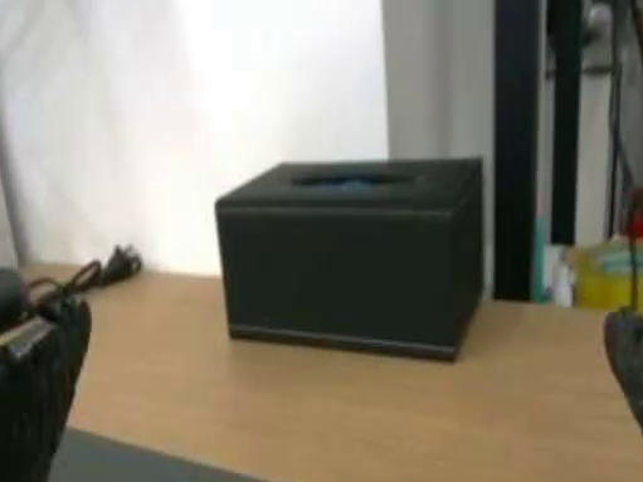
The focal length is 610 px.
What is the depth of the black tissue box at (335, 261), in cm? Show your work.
Actual span ≈ 22.0 cm
Edges: (223, 265), (482, 258)
Span in pixels = √((482 − 223)² + (265 − 258)²) = 259 px
Depth = focal length × actual span / span in pixels = 610 × 22.0 / 259 = 51.8 cm
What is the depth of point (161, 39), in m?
0.663
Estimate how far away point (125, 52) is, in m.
0.690
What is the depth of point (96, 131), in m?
0.740
